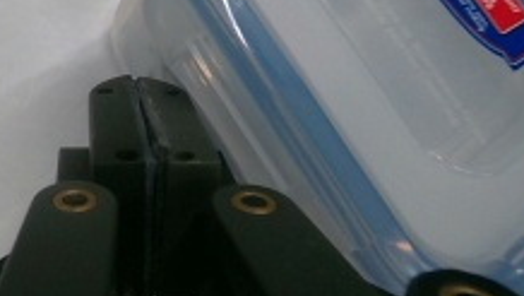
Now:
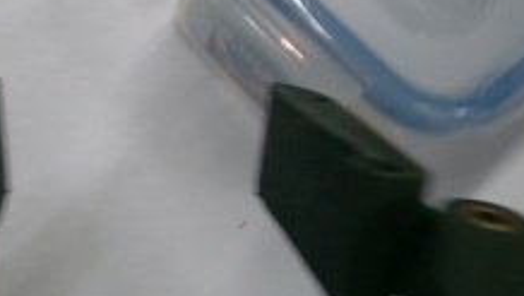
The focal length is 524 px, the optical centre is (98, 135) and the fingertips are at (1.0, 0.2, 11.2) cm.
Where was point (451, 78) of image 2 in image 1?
[472, 234]
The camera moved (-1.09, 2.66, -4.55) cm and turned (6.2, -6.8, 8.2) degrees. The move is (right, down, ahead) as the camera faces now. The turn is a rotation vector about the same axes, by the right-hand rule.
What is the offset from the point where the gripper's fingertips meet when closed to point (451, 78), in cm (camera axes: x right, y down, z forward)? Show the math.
Match in image 1: (472, 234)
Lens distortion: small
Corrected for the turn = (472, 234) rotated by (-6.2, 6.8, -8.2) degrees = (602, 241)
Shift in y = 241 − 78 = 163 px
Pixels from centre = 241 − 135 = 106 px
Depth = (focal length × move down − pixels from centre × move ahead) ÷ shift = (524 × 2.66 − 106 × (-4.55)) ÷ 163 = (1393.84 − (-482.3)) ÷ 163 = 1876.14 ÷ 163 = 11.5 cm
Right of the camera = (x − centre x) × depth ÷ focal length = (451 − 98) × 11.5 ÷ 524 = 7.7 cm
Down from the camera = (y − centre y) × depth ÷ focal length = (78 − 135) × 11.5 ÷ 524 = -1.3 cm
From the fingertips = (right, down, depth) − fingertips = (7.7, -1.3, 11.5) − (1.0, 0.2, 11.2) = (6.7, -1.5, 0.3) cm
Would the fingertips close on that exact spot? no
